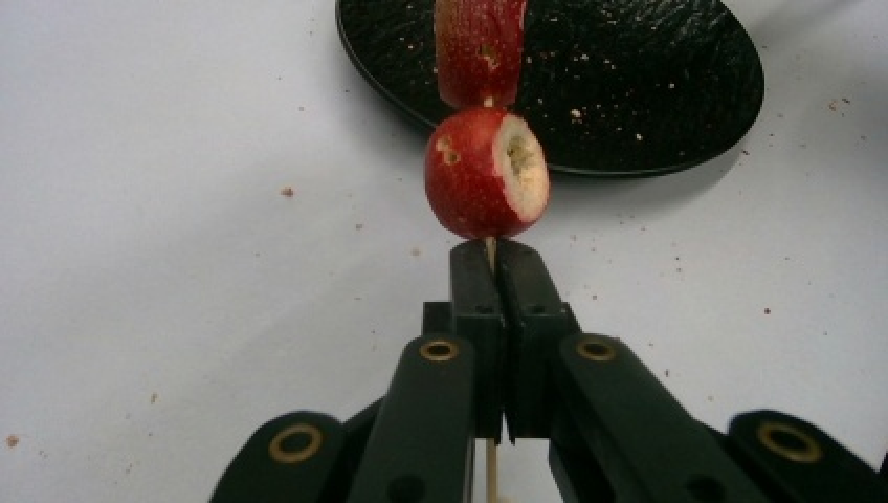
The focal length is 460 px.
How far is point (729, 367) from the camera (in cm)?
15.7
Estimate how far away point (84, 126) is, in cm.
18.5
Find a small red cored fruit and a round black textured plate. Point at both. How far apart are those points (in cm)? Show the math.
Small red cored fruit: pixel (484, 162), depth: about 8.1 cm
Round black textured plate: pixel (641, 86), depth: about 22.1 cm
Difference across the image: about 11.0 cm
Depth difference = 22.1 - 8.1 = 14.0 cm
Straight-line distance = sqrt(difference across the image^2 + depth difference^2) = sqrt(11.0^2 + 14.0^2) = 17.8 cm
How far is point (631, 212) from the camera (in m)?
0.191
